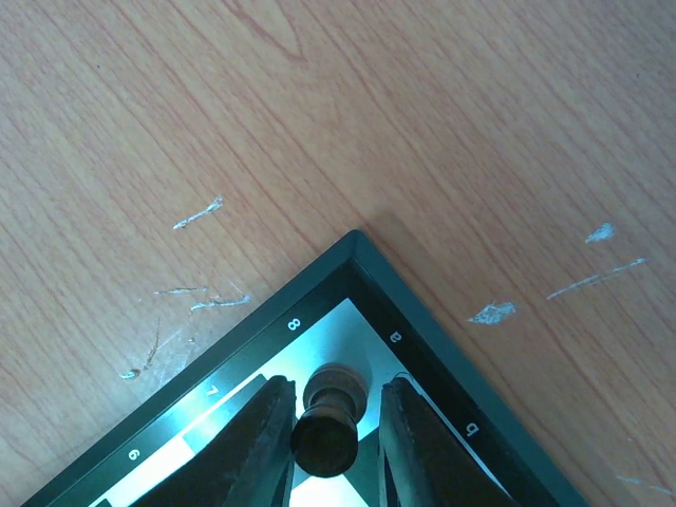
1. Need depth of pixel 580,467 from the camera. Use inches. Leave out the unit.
4.8
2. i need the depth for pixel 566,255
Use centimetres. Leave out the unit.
12.1
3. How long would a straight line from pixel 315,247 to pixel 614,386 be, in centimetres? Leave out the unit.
9.8
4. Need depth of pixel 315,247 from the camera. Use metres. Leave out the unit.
0.130
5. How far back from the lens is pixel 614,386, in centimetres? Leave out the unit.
12.0
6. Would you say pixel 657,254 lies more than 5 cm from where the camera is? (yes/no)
yes
